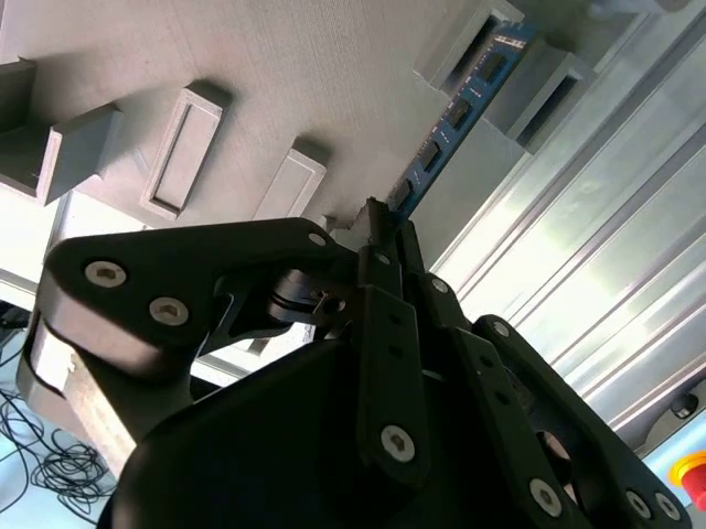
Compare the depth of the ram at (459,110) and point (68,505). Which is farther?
Point (68,505).
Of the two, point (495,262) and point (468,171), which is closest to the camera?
Point (468,171).
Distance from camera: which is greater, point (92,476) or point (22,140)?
Point (92,476).
